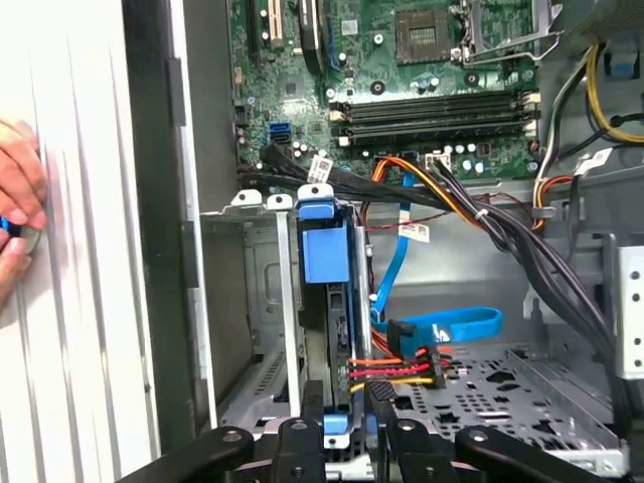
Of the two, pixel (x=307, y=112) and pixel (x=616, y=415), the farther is pixel (x=307, y=112).
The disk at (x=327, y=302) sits 20.1 centimeters from the camera.
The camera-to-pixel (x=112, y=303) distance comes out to 37.4 centimeters.
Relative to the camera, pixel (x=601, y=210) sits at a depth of 24.4 centimeters.
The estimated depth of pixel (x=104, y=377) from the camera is 38.0 centimeters.
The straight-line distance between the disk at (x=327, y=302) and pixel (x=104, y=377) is 29.3 centimeters.
